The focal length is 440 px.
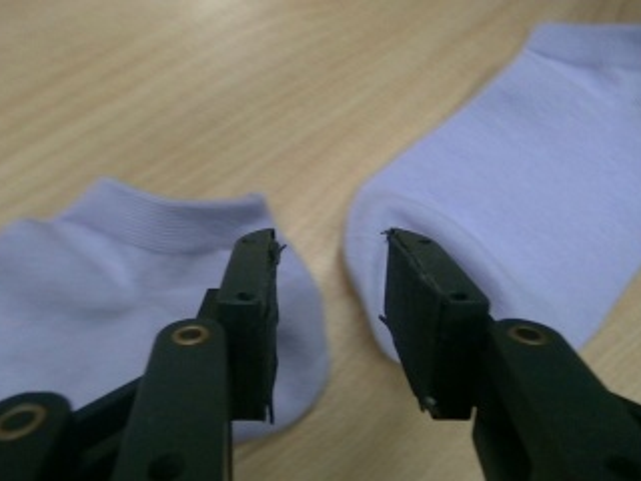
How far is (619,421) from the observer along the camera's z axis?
0.054 m

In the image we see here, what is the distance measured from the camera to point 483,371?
0.074 meters

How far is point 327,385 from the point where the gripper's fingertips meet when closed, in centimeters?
4.2

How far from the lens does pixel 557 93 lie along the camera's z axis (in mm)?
177

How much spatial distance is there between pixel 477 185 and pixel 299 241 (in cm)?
6.7

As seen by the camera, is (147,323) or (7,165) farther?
(7,165)

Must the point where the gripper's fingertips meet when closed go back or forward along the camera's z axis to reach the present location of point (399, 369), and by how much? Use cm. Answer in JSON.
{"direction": "forward", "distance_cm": 1.8}

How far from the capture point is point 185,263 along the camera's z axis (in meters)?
0.130

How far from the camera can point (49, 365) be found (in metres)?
0.113

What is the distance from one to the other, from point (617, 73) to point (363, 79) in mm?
105

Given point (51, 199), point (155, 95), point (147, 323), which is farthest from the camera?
point (155, 95)

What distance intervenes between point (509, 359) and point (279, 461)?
0.077 m

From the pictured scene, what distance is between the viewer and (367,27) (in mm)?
184

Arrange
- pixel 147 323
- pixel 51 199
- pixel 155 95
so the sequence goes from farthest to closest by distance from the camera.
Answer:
pixel 155 95, pixel 51 199, pixel 147 323

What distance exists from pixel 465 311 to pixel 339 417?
6.5 centimetres

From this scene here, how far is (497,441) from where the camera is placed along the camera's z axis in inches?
2.72

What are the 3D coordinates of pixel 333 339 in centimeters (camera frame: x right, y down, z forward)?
(0.4, 2.9, 13.0)

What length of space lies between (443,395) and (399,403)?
2.01 inches

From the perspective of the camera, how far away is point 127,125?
15.3 cm

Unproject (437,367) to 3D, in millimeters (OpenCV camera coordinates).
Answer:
(20, 22, 76)

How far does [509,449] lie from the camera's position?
0.218ft

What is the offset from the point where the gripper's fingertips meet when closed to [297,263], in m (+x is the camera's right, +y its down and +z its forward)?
(-0.009, 0.005, 0.025)

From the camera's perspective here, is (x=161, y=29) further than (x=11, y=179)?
Yes

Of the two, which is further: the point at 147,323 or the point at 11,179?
the point at 11,179

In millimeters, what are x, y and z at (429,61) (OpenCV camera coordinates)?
(44, -73, 180)

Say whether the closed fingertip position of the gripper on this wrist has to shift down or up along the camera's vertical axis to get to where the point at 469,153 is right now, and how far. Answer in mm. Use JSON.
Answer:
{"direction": "up", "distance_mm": 33}

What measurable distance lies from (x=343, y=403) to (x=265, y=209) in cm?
6.4
